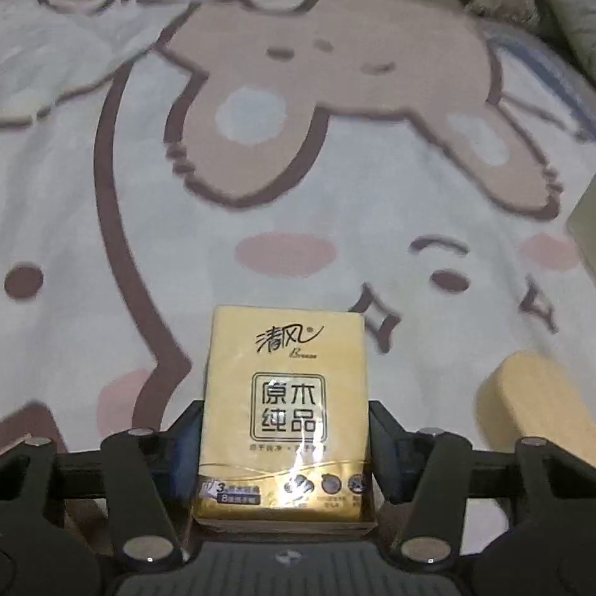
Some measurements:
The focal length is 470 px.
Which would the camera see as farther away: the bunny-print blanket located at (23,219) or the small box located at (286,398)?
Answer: the bunny-print blanket
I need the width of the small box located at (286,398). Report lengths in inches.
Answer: approximately 1.9 in
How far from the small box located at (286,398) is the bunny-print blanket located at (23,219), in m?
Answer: approximately 0.173 m
